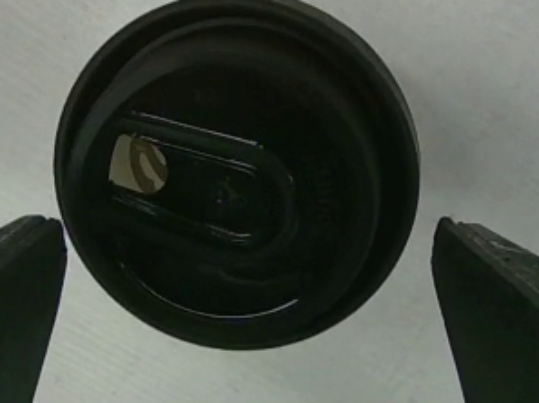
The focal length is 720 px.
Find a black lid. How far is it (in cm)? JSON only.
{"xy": [238, 146], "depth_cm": 15.2}
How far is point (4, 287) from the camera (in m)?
0.11
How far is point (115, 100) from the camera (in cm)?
15.9
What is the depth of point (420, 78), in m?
0.26
